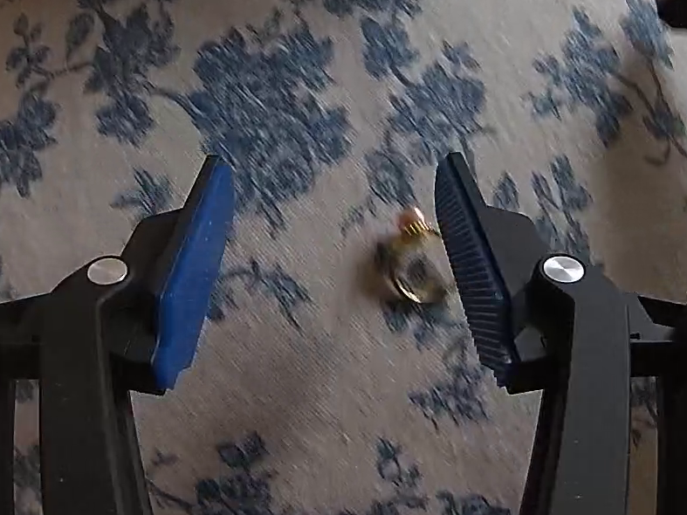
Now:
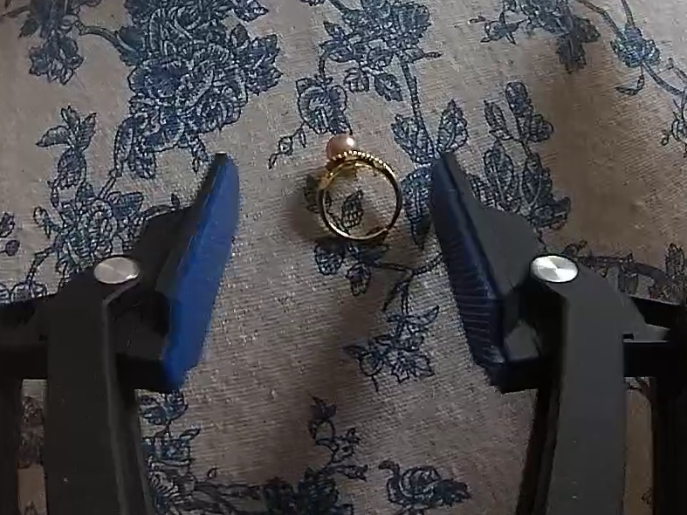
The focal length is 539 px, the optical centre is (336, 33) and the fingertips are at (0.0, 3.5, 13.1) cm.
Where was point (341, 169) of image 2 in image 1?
[408, 237]
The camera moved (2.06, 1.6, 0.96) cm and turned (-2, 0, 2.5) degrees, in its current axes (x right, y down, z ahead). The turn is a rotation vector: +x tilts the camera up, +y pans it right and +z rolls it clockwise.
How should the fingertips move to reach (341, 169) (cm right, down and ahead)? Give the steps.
Same point in image 1: (408, 237)
Lens distortion: small
Without the rotation = (408, 237) rotated by (2, 0, -2.5) degrees = (415, 212)
Parallax in x = 415 − 341 = 74 px
Pixels from centre = 415 − 336 = 79 px
Depth = (focal length × move right − pixels from centre × move ahead) ÷ parallax = (539 × 2.06 − 79 × 0.96) ÷ 74 = (1110.34 − 75.84) ÷ 74 = 1034.5 ÷ 74 = 14.0 cm
Right of the camera = (x − centre x) × depth ÷ focal length = (341 − 336) × 14.0 ÷ 539 = 0.1 cm
Down from the camera = (y − centre y) × depth ÷ focal length = (169 − 33) × 14.0 ÷ 539 = 3.5 cm
From the fingertips = (right, down, depth) − fingertips = (0.1, 3.5, 14.0) − (0.0, 3.5, 13.1) = (0.1, 0.0, 0.9) cm
Between the fingers? maybe
